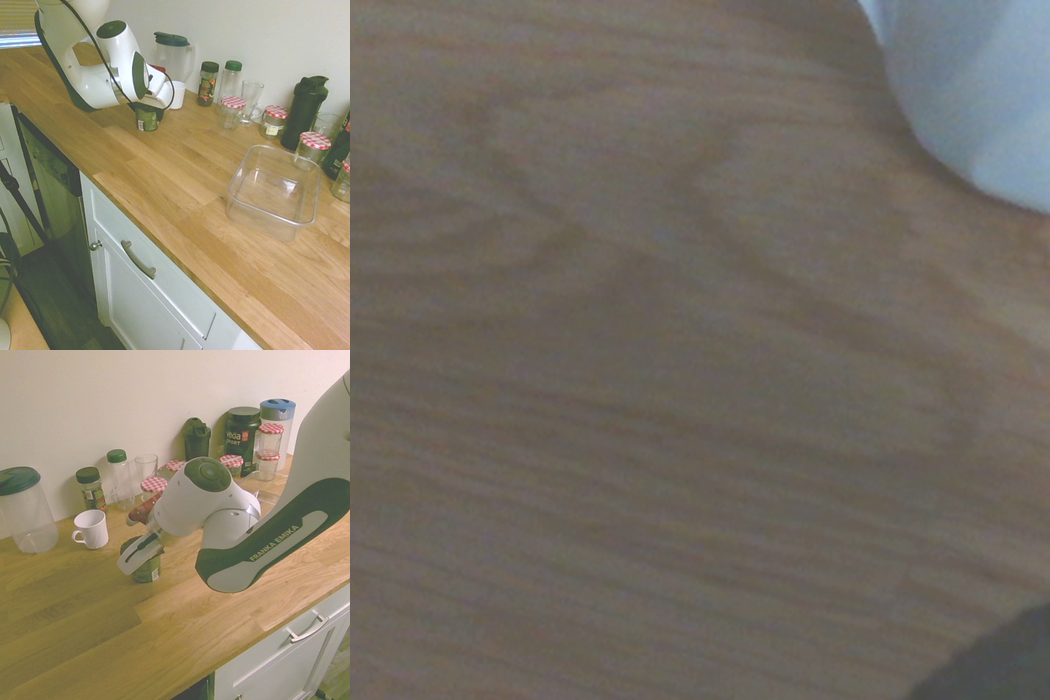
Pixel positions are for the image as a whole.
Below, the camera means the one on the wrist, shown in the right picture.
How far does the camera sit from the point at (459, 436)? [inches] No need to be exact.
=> 9 inches
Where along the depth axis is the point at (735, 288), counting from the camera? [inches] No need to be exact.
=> 10 inches
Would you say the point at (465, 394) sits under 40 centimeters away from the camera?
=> Yes
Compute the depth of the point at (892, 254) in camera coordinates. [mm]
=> 251 millimeters
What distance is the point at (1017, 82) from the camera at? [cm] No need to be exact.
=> 24 centimeters
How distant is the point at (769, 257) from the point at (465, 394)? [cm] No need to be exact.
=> 5 centimeters
